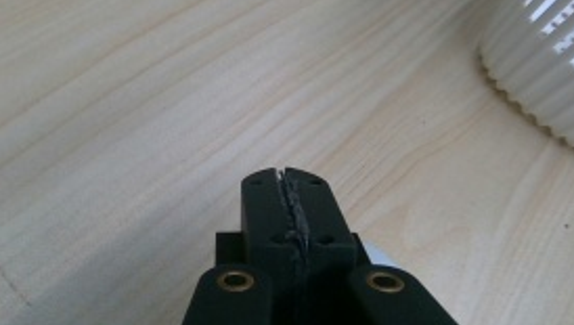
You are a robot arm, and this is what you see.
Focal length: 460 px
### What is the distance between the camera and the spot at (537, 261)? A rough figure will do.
0.17 m

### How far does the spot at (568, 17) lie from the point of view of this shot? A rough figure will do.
0.17 m

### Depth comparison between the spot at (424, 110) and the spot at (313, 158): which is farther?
the spot at (424, 110)

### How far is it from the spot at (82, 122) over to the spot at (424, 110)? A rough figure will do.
0.13 m

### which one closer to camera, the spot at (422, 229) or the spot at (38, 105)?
the spot at (38, 105)

